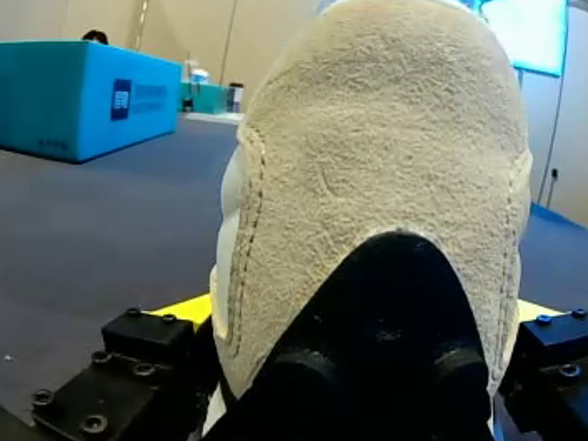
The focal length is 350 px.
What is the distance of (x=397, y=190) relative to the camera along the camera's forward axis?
0.06 meters

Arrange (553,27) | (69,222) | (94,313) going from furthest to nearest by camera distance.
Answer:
(553,27) > (69,222) > (94,313)

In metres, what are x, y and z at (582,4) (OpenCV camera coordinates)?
(2.998, -2.213, 2.244)

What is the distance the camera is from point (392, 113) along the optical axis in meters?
0.06

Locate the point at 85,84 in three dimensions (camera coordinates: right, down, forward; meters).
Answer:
(-0.248, -0.140, 0.333)

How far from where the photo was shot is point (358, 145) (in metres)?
0.06

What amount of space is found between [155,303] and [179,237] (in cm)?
8.2

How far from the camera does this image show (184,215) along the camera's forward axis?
27.9cm

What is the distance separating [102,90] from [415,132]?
43.4 cm

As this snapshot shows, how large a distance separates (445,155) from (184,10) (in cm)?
282.8

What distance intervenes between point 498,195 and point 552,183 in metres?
2.56

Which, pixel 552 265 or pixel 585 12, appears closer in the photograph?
pixel 552 265

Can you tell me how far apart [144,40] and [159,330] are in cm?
297.2

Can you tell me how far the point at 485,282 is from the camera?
0.06 m

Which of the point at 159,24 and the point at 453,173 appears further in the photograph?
the point at 159,24

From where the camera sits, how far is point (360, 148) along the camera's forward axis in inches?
2.53

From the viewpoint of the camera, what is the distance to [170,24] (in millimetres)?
2308

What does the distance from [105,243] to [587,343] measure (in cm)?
24.1

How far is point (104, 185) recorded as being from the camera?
1.019 ft

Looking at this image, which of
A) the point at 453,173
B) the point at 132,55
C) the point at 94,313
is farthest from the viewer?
the point at 132,55

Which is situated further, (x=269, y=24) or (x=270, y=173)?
(x=269, y=24)

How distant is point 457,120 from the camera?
2.44 inches

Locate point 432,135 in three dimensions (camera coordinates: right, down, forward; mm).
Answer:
(26, -16, 62)
